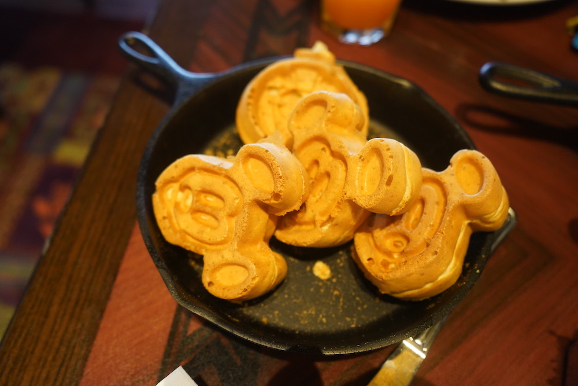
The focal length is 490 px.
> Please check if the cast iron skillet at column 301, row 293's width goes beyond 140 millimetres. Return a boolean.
true
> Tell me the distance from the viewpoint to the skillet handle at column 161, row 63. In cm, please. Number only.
44.8
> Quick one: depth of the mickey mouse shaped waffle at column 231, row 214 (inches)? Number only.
13.8
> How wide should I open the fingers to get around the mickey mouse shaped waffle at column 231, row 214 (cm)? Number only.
10.3
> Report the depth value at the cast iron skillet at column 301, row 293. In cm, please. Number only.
37.9
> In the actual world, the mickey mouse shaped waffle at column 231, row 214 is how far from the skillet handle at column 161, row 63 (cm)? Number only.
18.1
